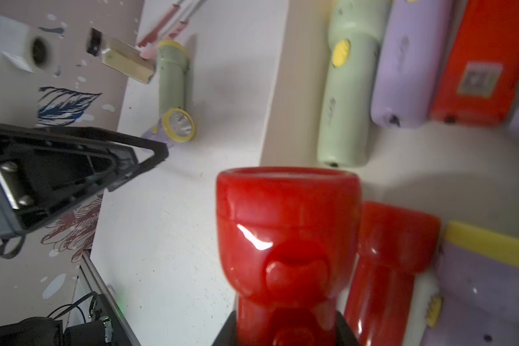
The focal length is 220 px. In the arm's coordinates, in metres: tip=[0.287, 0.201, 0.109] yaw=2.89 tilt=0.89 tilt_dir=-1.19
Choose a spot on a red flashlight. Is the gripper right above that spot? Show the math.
Red flashlight: at (290, 247)
Where the gripper would land: (344, 297)
Gap right in the picture ≈ 0.026 m, after correcting for the viewing angle (in raw pixels, the point is left of the landing spot)
Gap up in the picture ≈ 0.029 m
Picture right, in the arm's axes = (cos(yaw), sin(yaw)) = (cos(2.89), sin(2.89)) = (-0.969, 0.249)
Picture up, in the arm's axes = (-sin(yaw), cos(yaw)) = (-0.249, -0.969)
Move = gap right × picture right + gap up × picture up = 0.026 × (-0.969, 0.249) + 0.029 × (-0.249, -0.969) = (-0.032, -0.022) m
New position = tip + move = (0.287, 0.201) + (-0.032, -0.022) = (0.255, 0.179) m
Length of the move = √((-0.032)² + (-0.022)²) = 0.039 m
Lined up (within 0.02 m)? 0.039 ≥ 0.02, so no
